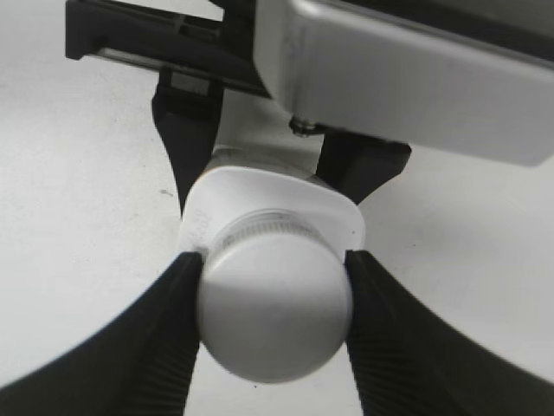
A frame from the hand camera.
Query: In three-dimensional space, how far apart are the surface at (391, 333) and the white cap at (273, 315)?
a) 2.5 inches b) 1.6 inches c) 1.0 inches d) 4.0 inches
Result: c
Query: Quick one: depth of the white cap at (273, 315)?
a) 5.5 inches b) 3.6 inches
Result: b
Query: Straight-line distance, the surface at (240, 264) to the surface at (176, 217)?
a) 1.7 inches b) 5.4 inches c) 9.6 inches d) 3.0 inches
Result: b
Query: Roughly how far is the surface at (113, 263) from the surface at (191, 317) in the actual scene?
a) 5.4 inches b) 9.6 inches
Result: a
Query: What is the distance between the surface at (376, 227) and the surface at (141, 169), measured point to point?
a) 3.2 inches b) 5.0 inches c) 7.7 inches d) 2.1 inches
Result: b
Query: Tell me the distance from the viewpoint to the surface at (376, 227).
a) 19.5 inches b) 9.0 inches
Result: b
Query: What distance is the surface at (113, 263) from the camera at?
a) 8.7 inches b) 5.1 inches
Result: a
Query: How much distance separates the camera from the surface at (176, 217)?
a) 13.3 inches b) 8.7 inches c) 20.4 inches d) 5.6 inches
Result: b
